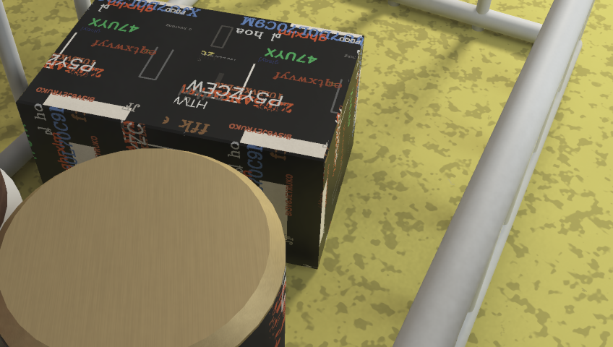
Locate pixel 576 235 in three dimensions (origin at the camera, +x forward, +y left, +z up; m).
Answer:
(0.334, -0.120, -0.027)

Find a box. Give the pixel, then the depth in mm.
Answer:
(206,102), 288 mm

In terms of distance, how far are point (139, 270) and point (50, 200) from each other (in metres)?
0.034

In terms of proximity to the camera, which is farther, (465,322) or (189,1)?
(189,1)

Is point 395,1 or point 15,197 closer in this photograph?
point 15,197

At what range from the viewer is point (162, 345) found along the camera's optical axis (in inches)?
6.57

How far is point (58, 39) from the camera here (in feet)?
1.377

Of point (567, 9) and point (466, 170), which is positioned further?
point (466, 170)

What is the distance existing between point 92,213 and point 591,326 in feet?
0.682

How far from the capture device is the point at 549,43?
215 millimetres

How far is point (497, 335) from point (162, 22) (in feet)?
0.622

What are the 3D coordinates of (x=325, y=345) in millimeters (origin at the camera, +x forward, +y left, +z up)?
(292, -7, -67)

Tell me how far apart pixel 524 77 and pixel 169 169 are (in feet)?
0.328

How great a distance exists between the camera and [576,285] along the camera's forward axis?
1.035 ft

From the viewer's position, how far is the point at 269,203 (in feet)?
0.658

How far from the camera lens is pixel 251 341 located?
177mm

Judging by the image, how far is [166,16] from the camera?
32.5 cm

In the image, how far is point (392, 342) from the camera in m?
0.294
